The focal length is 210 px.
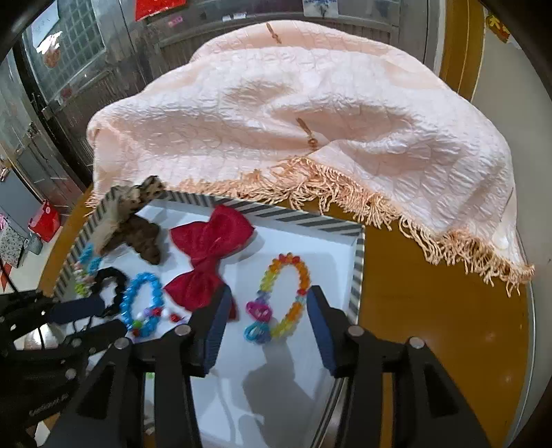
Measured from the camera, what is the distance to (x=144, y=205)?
8.04 inches

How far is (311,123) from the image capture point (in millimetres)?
234

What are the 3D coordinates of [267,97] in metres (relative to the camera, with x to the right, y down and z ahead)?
(0.001, -0.182, 0.237)

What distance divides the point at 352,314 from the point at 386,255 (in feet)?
0.29

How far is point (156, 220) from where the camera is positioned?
9.52 inches

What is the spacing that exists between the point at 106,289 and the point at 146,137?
241 millimetres

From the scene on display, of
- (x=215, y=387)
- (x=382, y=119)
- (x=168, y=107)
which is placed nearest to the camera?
(x=215, y=387)

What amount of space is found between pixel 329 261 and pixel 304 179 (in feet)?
0.35

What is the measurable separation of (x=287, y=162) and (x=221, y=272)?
0.537 feet

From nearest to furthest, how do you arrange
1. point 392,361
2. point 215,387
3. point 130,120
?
1. point 392,361
2. point 215,387
3. point 130,120

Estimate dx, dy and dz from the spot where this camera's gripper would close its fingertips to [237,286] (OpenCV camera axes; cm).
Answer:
(-2.9, 1.0, 6.1)

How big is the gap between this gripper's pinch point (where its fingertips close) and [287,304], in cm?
5.6

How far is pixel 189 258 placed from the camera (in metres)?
0.21

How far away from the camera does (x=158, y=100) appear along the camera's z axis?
0.22 m

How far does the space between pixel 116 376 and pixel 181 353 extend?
0.092ft

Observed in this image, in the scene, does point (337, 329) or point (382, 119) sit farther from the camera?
point (382, 119)

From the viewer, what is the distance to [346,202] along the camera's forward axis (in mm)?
227

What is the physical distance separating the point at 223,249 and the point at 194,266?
0.102 feet

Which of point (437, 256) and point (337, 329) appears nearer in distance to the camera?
point (337, 329)

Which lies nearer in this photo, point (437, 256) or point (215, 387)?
point (215, 387)

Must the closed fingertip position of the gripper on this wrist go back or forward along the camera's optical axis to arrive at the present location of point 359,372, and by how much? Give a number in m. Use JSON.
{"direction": "back", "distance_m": 0.075}

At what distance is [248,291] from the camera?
18.6 centimetres

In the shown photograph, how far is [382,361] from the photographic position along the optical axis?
2.45 inches

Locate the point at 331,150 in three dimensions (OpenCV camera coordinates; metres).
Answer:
(0.081, -0.108, 0.243)

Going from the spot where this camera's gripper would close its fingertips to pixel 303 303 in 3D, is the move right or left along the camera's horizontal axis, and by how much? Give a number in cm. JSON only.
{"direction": "right", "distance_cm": 3.0}

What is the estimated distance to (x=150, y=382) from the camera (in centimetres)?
14.1

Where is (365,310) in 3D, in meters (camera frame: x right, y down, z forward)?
(0.089, 0.067, 0.167)
